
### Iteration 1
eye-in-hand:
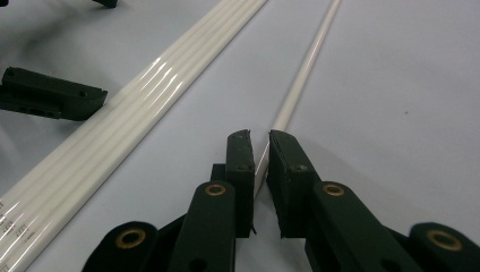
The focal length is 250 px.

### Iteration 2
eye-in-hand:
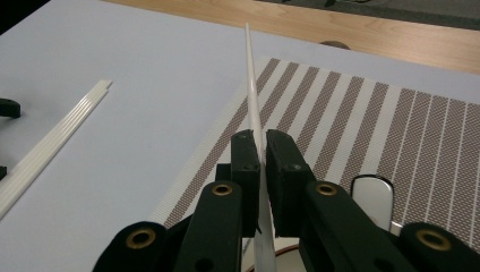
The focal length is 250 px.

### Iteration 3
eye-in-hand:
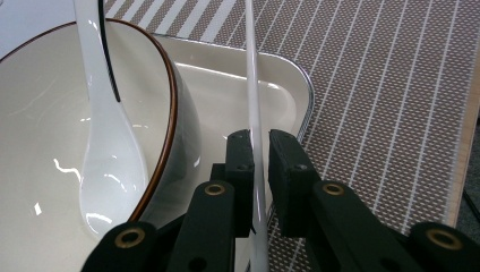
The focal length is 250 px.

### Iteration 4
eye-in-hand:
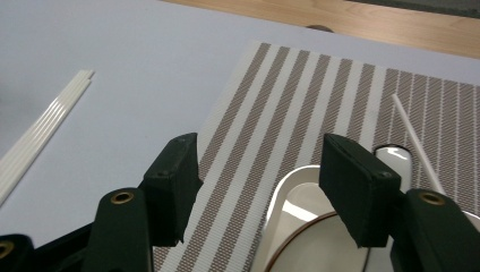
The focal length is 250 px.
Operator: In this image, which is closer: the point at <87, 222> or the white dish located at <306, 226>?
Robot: Of the point at <87, 222> and the white dish located at <306, 226>, the shallower in depth is the white dish located at <306, 226>.
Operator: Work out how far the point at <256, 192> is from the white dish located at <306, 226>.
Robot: Straight-line distance, the point at <256, 192> to the white dish located at <306, 226>: 8.3 cm.
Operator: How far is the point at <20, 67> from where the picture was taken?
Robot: Looking through the camera, the point at <20, 67> is about 31.2 cm away.
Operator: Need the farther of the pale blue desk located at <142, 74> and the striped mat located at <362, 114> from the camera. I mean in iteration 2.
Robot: Of the pale blue desk located at <142, 74> and the striped mat located at <362, 114>, the one farther from the camera is the pale blue desk.
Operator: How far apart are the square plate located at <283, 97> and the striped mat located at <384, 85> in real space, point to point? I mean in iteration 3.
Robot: In the real scene, the square plate located at <283, 97> and the striped mat located at <384, 85> are separated by 5.5 cm, point to point.
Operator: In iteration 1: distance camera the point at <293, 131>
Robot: Looking through the camera, the point at <293, 131> is about 11.9 cm away.
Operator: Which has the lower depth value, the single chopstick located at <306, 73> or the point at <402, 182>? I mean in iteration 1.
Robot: Comparing how far the single chopstick located at <306, 73> and the point at <402, 182> are from the camera, the nearer is the point at <402, 182>.
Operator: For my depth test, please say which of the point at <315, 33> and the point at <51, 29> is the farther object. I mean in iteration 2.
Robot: When the point at <315, 33> and the point at <51, 29> are compared by camera distance, the farther is the point at <51, 29>.
